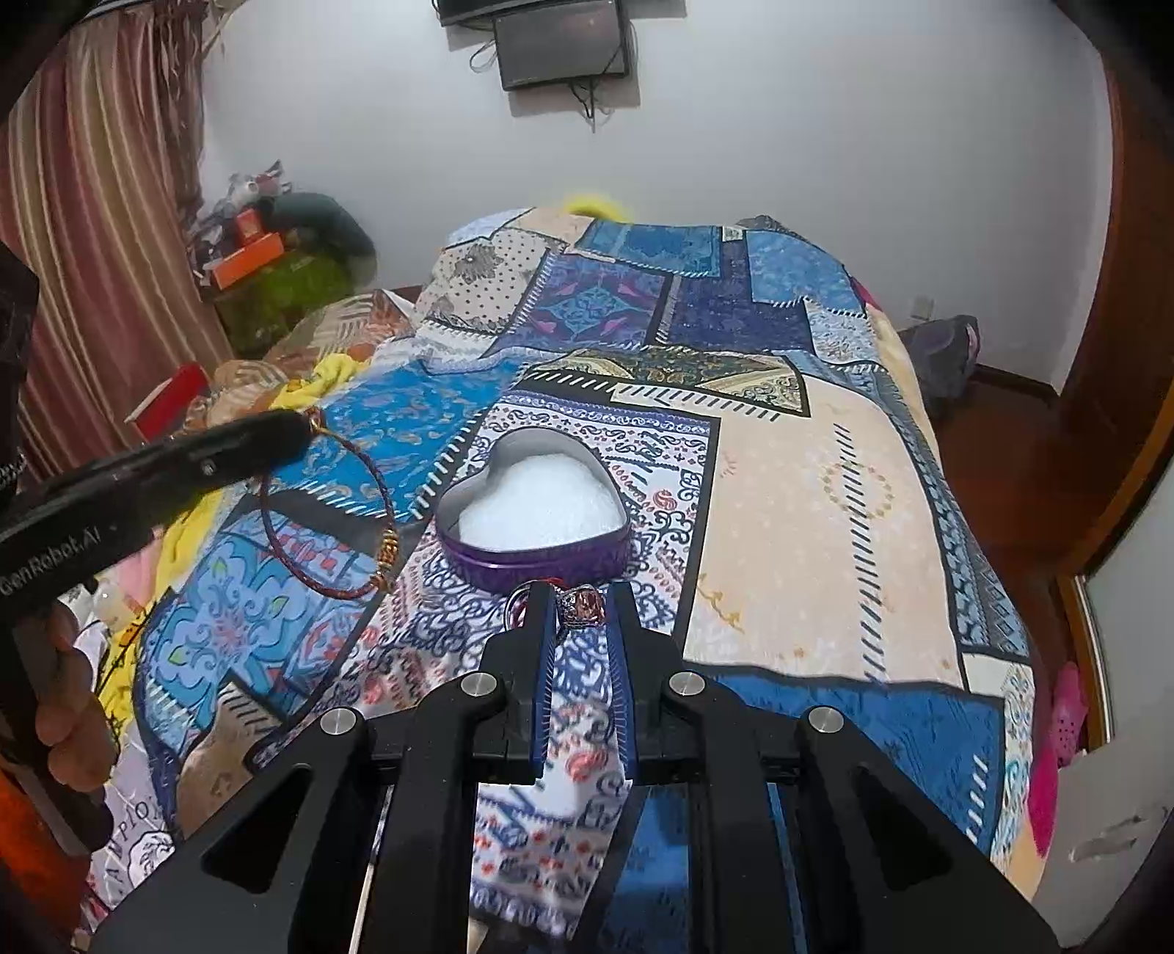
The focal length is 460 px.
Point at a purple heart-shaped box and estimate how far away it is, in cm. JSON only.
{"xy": [596, 558], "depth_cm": 22.2}
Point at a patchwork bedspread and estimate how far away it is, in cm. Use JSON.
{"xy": [808, 558], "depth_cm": 23.1}
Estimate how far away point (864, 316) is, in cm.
54.4
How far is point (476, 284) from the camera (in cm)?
62.8
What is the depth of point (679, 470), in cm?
29.1
